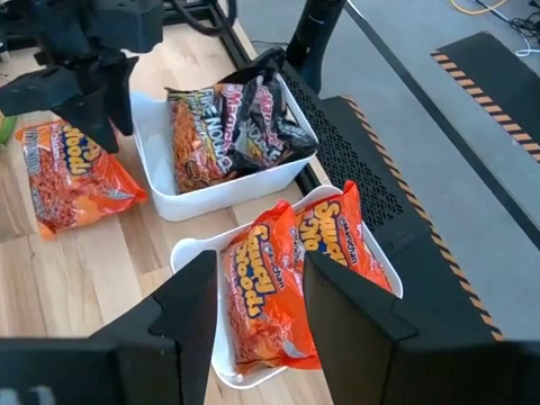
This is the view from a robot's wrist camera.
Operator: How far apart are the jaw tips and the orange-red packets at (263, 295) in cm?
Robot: 22.6
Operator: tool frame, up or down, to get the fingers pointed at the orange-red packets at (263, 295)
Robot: down
